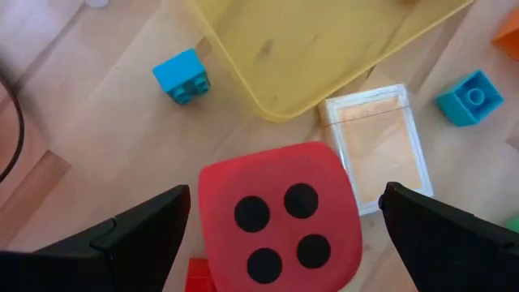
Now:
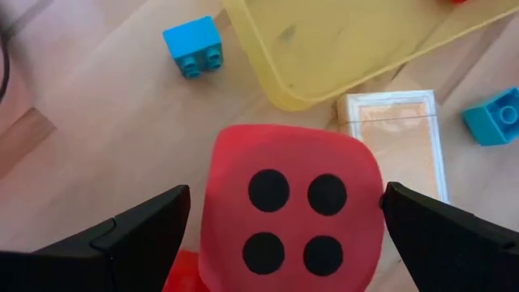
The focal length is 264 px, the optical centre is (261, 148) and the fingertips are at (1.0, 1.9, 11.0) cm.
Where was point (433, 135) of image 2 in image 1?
[409, 125]
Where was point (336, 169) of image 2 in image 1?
[306, 178]
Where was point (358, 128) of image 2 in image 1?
[340, 128]
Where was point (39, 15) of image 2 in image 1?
[41, 67]
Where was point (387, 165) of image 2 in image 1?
[370, 157]
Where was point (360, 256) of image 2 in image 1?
[344, 244]
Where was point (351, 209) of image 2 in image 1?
[326, 207]
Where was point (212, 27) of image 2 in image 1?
[195, 58]
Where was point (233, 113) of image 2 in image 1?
[225, 131]
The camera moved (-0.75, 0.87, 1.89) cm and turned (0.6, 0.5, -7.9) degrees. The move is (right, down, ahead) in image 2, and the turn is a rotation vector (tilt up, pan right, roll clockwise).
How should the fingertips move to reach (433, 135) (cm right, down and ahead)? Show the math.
In image 1: (409, 125)
Lens distortion: small
With the camera's turn undone = (409, 125) rotated by (-0.6, -0.5, 7.9) degrees = (407, 148)
Parallax in x = 407 - 433 = -26 px
Pixels from centre = 407 - 261 = 146 px
Depth = (focal length * move right - pixels from centre * move ahead) / parallax = (264 * (-0.75) - 146 * 1.89) / (-26) = (-198 - 275.94) / (-26) = -473.94 / (-26) = 18.2 cm
Right of the camera = (x - centre x) * depth / focal length = (433 - 261) * 18.2 / 264 = 11.9 cm
Down from the camera = (y - centre y) * depth / focal length = (135 - 148) * 18.2 / 264 = -0.9 cm
Offset = (right, down, depth) - fingertips = (11.9, -0.9, 18.2) - (1.0, 1.9, 11.0) = (10.9, -2.8, 7.2) cm
Between the fingers? no
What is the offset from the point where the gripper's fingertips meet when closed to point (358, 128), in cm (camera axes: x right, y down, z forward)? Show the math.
In image 1: (340, 128)
Lens distortion: small
With the camera's turn undone = (340, 128) rotated by (-0.6, -0.5, 7.9) degrees = (339, 142)
Parallax in x = 339 - 358 = -19 px
Pixels from centre = 339 - 261 = 78 px
Depth = (focal length * move right - pixels from centre * move ahead) / parallax = (264 * (-0.75) - 78 * 1.89) / (-19) = (-198 - 147.42) / (-19) = -345.42 / (-19) = 18.2 cm
Right of the camera = (x - centre x) * depth / focal length = (358 - 261) * 18.2 / 264 = 6.7 cm
Down from the camera = (y - centre y) * depth / focal length = (128 - 148) * 18.2 / 264 = -1.4 cm
Offset = (right, down, depth) - fingertips = (6.7, -1.4, 18.2) - (1.0, 1.9, 11.0) = (5.7, -3.3, 7.2) cm
Between the fingers? no
